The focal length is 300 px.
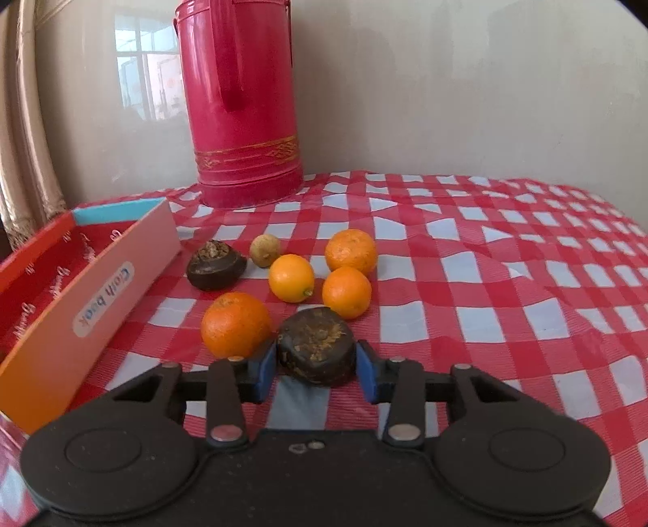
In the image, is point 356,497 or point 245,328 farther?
point 245,328

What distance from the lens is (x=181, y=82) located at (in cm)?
40.6

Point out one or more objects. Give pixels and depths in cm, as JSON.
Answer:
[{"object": "small tan fruit", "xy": [265, 250], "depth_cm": 24.0}, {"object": "red-lined box", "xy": [85, 283], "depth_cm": 15.8}, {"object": "orange", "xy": [236, 324], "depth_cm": 15.3}, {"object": "dark brown fruit", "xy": [316, 350], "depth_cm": 12.3}]

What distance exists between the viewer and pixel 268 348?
0.122 m

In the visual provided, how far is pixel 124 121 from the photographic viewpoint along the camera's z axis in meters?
0.449

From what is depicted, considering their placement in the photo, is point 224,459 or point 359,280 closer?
point 224,459

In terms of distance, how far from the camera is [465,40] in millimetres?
318

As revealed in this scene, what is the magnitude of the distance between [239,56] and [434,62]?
0.964 feet

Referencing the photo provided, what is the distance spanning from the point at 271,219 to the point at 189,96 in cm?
19.6

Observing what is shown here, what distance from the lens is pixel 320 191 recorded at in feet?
1.219

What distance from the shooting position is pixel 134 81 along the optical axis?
403 mm

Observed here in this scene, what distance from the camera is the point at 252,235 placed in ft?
0.991

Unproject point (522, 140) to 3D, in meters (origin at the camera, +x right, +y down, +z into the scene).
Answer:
(0.352, -0.230, 0.389)

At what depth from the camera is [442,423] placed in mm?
122

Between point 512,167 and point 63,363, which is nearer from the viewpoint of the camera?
point 63,363

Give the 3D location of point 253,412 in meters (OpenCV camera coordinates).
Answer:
(-0.032, 0.070, 0.141)

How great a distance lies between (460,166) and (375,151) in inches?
5.78

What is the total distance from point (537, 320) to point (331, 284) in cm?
14.9
